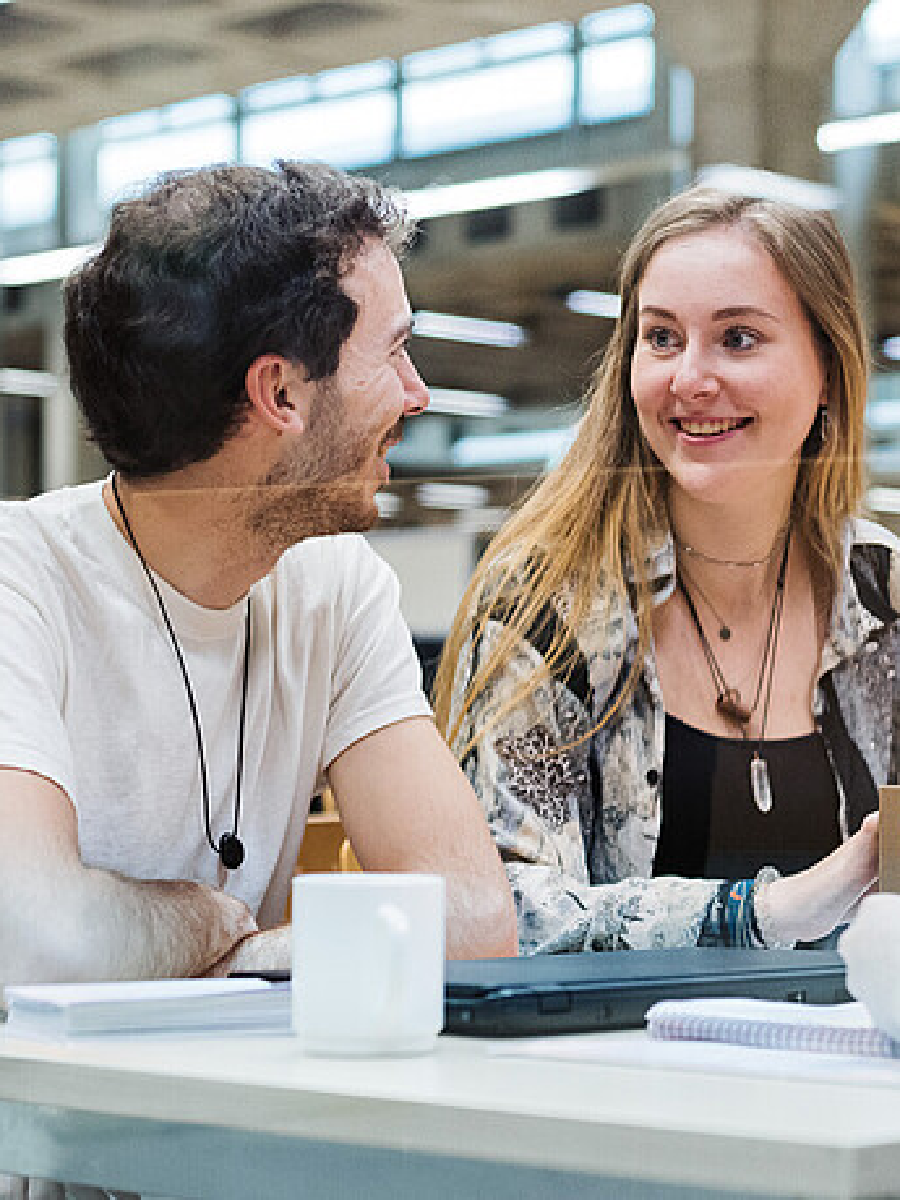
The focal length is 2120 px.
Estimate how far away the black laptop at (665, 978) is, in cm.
119.2
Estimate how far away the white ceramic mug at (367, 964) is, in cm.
107.7
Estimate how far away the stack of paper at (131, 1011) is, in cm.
116.0
